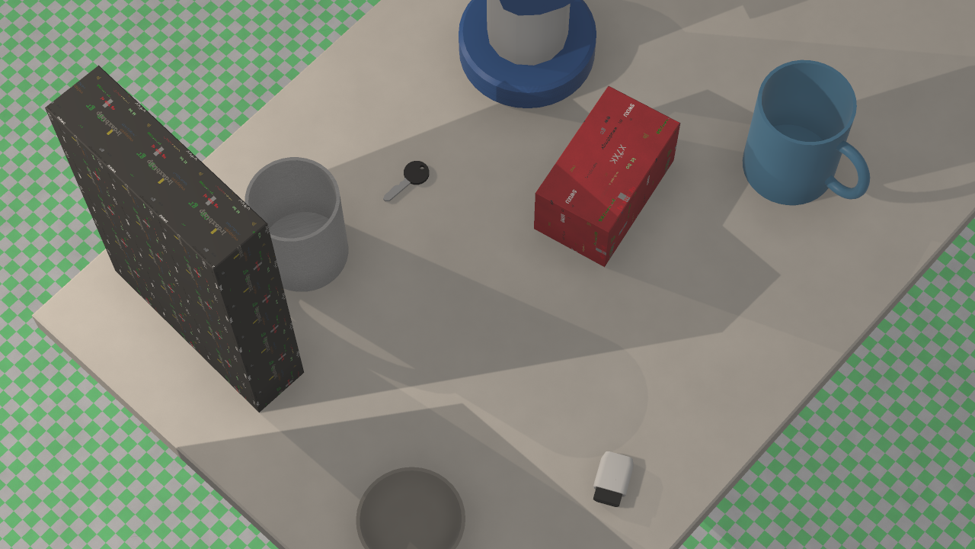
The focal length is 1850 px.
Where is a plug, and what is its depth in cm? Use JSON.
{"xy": [612, 478], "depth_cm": 150.9}
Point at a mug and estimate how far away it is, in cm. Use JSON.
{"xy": [300, 213], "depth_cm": 162.1}
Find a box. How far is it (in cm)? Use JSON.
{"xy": [180, 236], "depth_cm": 130.5}
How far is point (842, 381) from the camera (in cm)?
235.4
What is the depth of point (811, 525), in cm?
227.3
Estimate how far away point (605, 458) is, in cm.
151.6
